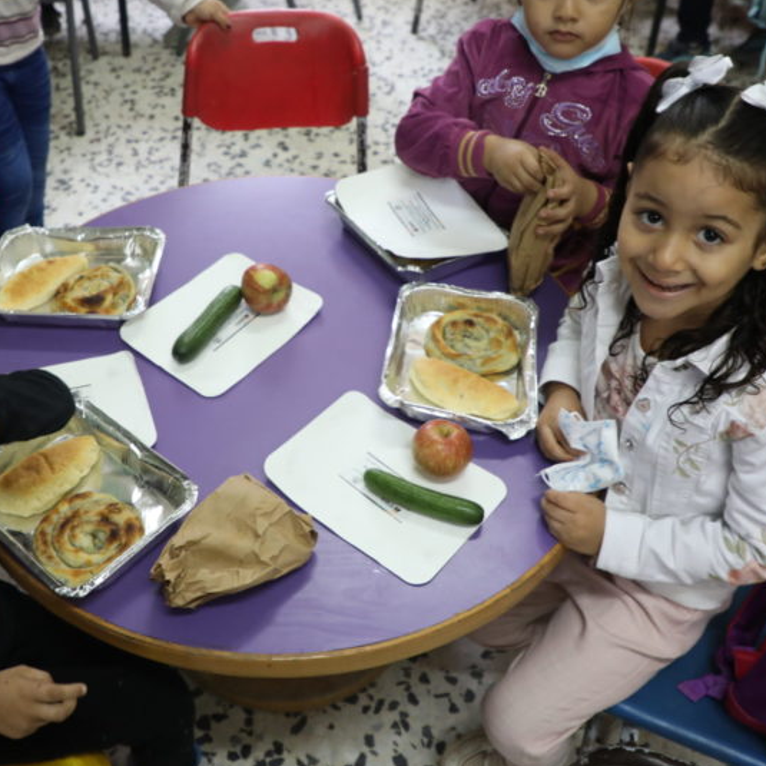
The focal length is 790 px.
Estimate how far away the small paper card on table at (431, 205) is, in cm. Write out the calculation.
Endpoints: (333, 190), (506, 244)
Real span ≈ 33.4 cm
Span in the image = √((506 − 333)² + (244 − 190)²) = 181 px
Distance from the camera = focal length × real span ÷ span in the image = 790 × 33.4 ÷ 181 = 145.8 cm
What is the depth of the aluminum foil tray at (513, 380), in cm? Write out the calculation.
Endpoints: (380, 375), (538, 375)
Real span ≈ 25.5 cm
Span in the image = 538 − 380 = 158 px
Distance from the camera = focal length × real span ÷ span in the image = 790 × 25.5 ÷ 158 = 127.5 cm
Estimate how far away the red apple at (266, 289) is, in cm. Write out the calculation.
Endpoints: (266, 263), (266, 316)
Real span ≈ 8.6 cm
Span in the image = 316 − 263 = 53 px
Distance from the camera = focal length × real span ÷ span in the image = 790 × 8.6 ÷ 53 = 128.2 cm
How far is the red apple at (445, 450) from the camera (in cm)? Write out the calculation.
Endpoints: (442, 419), (442, 480)
Real span ≈ 8.2 cm
Span in the image = 480 − 419 = 61 px
Distance from the camera = focal length × real span ÷ span in the image = 790 × 8.2 ÷ 61 = 106.2 cm
